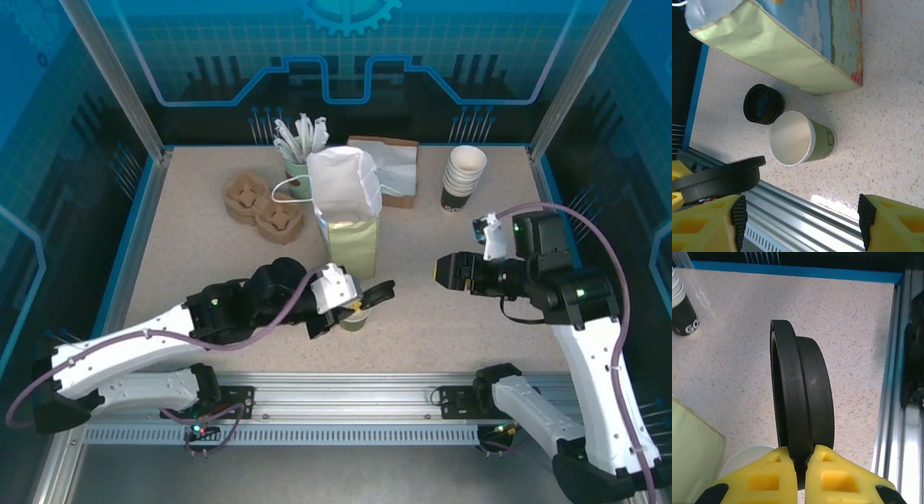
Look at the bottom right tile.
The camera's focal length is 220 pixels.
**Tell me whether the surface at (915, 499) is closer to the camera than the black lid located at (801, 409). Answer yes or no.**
no

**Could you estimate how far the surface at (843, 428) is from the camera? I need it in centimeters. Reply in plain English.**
In this image, the depth of the surface at (843, 428) is roughly 36.0 cm.

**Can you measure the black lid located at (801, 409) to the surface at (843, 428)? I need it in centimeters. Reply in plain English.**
The Euclidean distance from the black lid located at (801, 409) to the surface at (843, 428) measures 30.0 cm.

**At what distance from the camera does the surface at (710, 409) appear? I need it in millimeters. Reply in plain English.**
The range from the camera to the surface at (710, 409) is 408 mm.

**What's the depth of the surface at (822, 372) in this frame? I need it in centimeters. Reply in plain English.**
The surface at (822, 372) lies at roughly 9.7 cm from the camera.

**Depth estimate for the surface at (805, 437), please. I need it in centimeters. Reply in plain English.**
The surface at (805, 437) appears at a camera distance of 7.9 cm.

